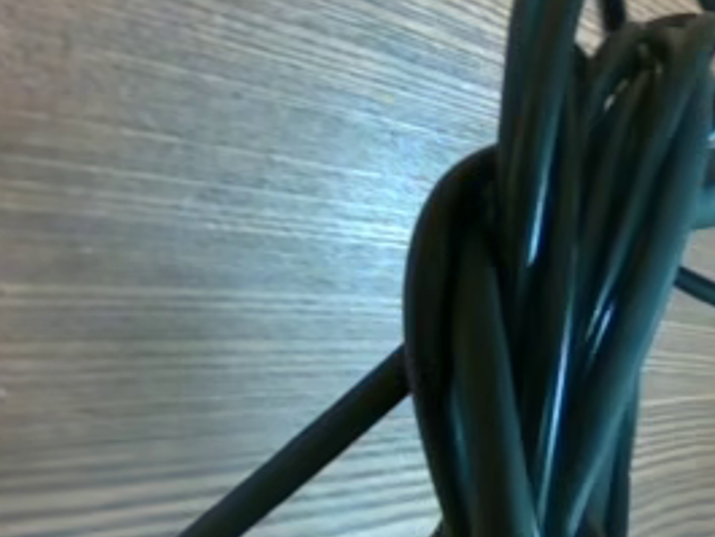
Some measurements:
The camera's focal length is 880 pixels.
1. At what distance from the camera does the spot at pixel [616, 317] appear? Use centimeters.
The camera is 7.8cm from the spot at pixel [616, 317].
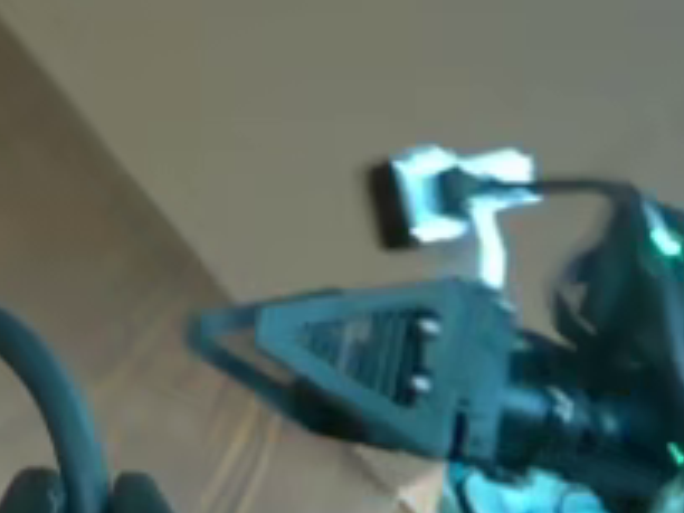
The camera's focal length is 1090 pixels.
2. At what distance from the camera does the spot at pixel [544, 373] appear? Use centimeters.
The camera is 47.6cm from the spot at pixel [544, 373].
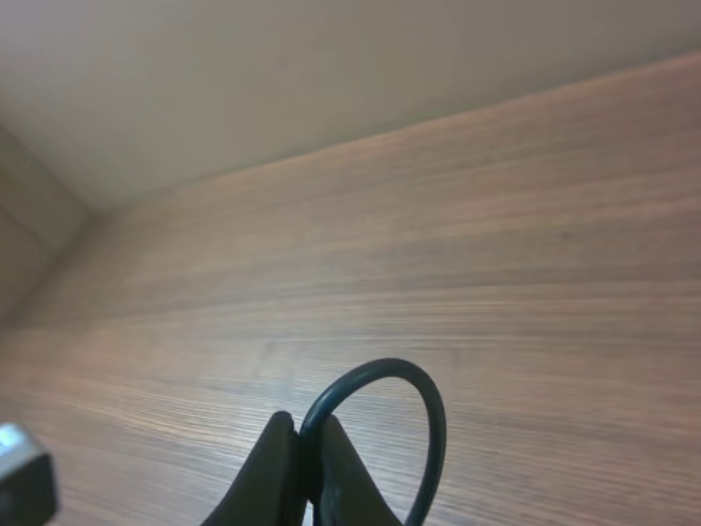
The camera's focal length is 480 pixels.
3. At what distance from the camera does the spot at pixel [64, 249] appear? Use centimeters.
The camera is 83.6cm from the spot at pixel [64, 249].
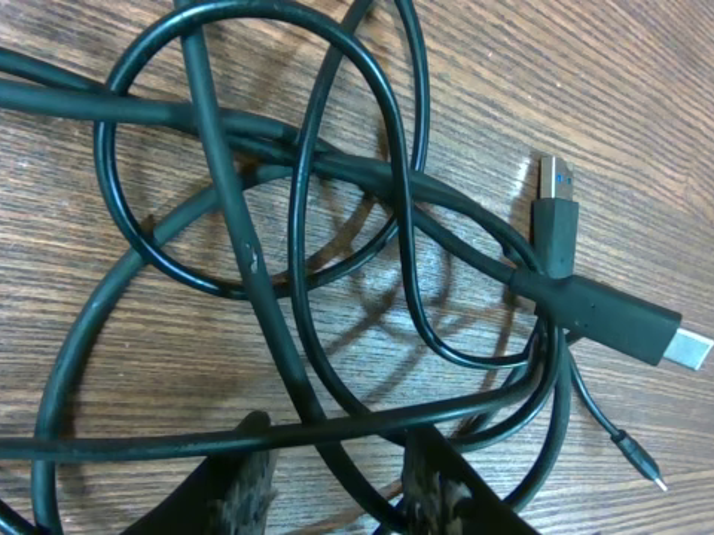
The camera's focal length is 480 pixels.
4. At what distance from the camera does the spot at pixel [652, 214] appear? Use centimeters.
The camera is 18.5cm from the spot at pixel [652, 214].
